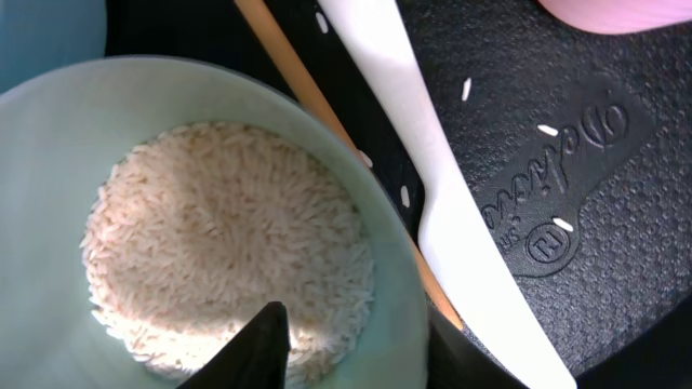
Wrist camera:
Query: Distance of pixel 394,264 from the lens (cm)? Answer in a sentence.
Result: Pixel 394,264 is at a depth of 10 cm.
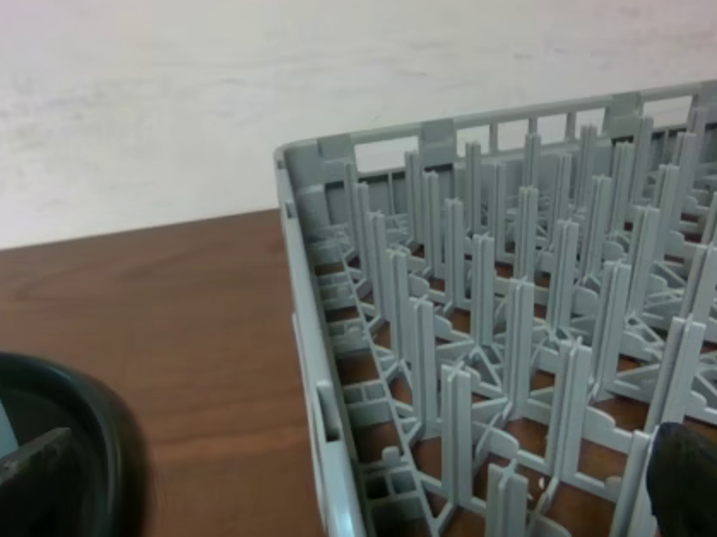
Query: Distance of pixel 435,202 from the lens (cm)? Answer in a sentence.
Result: Pixel 435,202 is at a depth of 45 cm.
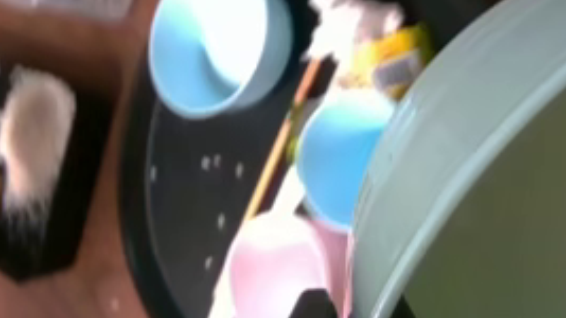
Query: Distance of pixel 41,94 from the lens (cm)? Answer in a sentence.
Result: Pixel 41,94 is at a depth of 72 cm.
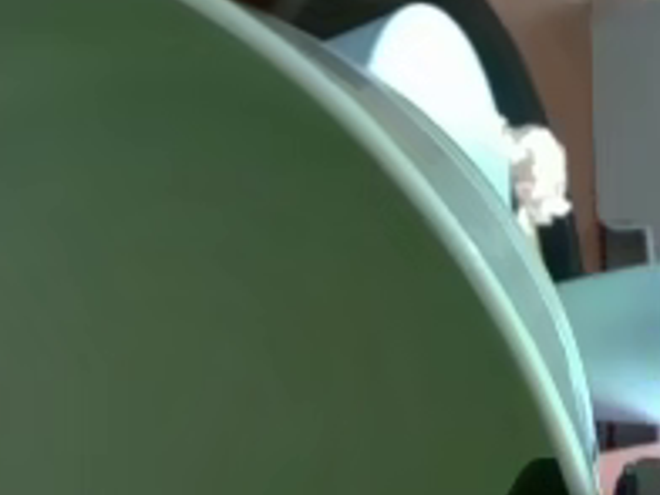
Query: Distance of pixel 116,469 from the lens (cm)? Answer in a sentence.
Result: Pixel 116,469 is at a depth of 15 cm.
